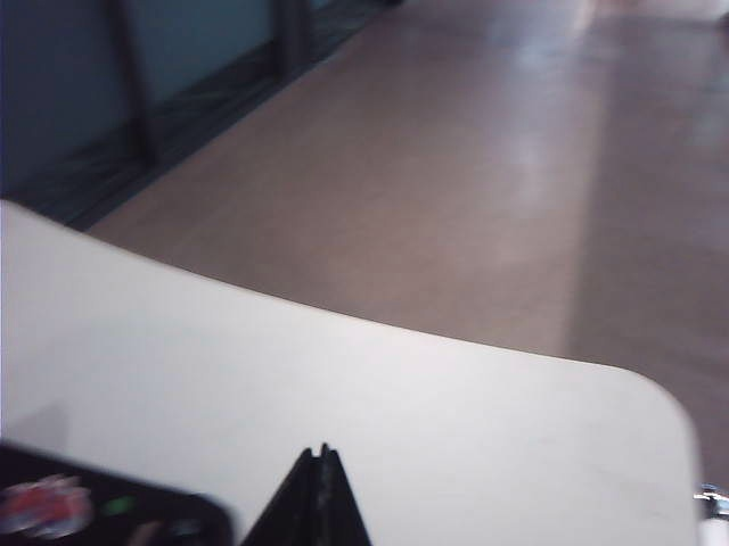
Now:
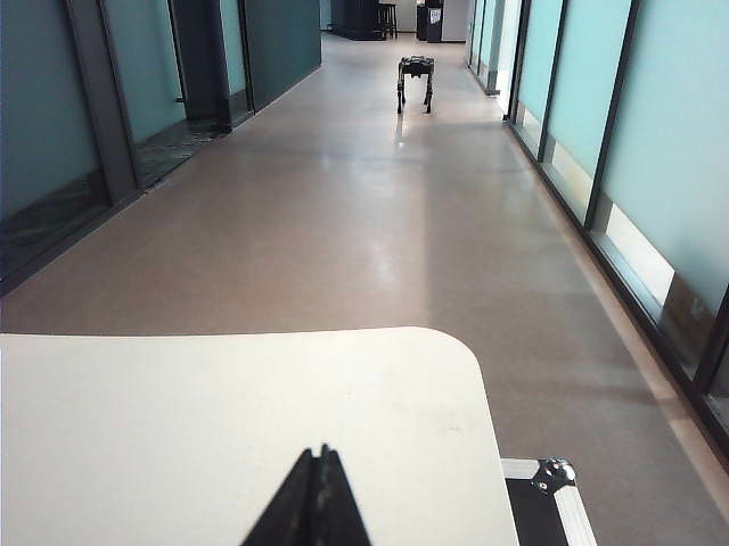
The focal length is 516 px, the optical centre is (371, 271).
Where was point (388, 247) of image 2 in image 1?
[552, 165]
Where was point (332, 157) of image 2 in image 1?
[505, 46]
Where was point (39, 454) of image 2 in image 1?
[280, 433]
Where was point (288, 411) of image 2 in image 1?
[494, 446]
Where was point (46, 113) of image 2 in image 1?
out of view
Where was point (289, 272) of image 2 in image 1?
[442, 178]
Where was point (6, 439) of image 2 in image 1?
[252, 409]
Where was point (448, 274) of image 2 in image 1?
[614, 209]
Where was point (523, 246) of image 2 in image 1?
[712, 189]
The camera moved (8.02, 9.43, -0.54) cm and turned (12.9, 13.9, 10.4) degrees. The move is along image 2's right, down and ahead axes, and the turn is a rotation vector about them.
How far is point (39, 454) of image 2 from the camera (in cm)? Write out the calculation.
Same point in image 1: (280, 433)
Lens distortion: small
With the camera's turn undone = (280, 433) rotated by (-12.9, -13.9, -10.4) degrees = (173, 621)
Parallax in y = 621 - 454 = 167 px
Pixels from centre = 621 - 271 = 350 px
Depth = (focal length × move down - pixels from centre × move ahead) / parallax = (516 × 9.43 - 350 × (-0.54)) / 167 = (4865.88 - (-189)) / 167 = 5054.88 / 167 = 30.3 cm
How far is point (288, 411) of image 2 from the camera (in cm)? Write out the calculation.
Same point in image 1: (494, 446)
Lens distortion: small
With the camera's turn undone = (494, 446) rotated by (-12.9, -13.9, -10.4) degrees = (415, 562)
Parallax in y = 562 - 411 = 151 px
Pixels from centre = 562 - 271 = 291 px
Depth = (focal length × move down - pixels from centre × move ahead) / parallax = (516 × 9.43 - 291 × (-0.54)) / 151 = (4865.88 - (-157.14)) / 151 = 5023.02 / 151 = 33.3 cm
